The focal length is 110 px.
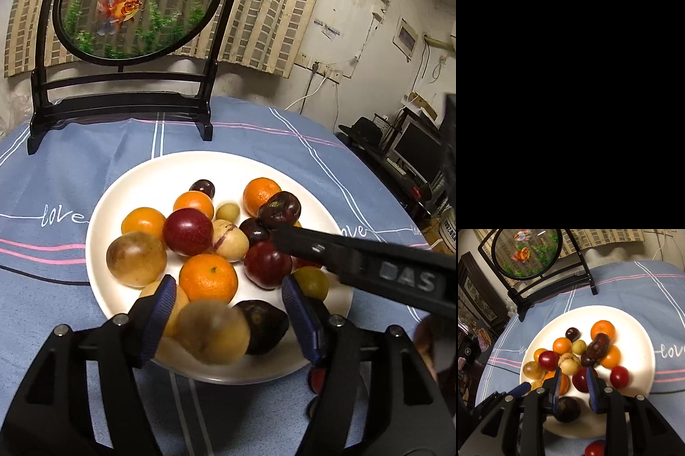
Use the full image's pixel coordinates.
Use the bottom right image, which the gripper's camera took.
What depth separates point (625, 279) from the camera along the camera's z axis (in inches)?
10.98

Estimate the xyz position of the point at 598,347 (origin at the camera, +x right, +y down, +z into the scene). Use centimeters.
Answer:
(3.5, 0.6, 13.4)

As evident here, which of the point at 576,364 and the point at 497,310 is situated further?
the point at 497,310

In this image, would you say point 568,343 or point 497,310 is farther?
point 497,310

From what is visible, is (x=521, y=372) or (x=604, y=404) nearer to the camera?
(x=604, y=404)

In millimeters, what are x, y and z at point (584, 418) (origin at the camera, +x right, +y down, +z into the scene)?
(19, 115, 132)

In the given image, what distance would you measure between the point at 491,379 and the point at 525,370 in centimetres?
26.2

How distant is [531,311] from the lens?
1.430ft

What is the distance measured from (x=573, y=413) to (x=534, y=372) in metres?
0.101

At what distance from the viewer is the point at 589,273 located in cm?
30.9

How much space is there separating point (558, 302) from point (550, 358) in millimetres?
267

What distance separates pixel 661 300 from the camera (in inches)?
6.97

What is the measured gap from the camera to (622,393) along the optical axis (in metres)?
0.130

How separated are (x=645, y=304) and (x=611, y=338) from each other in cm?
13.9

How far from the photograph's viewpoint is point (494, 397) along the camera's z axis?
0.118 meters

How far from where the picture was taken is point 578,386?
0.465 feet

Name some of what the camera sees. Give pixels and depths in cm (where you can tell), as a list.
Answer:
- blurred dark plum [599, 345]: 13.3 cm
- tabletop [672, 307]
- red plum [582, 380]: 13.7 cm

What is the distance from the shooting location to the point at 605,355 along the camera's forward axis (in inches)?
5.72
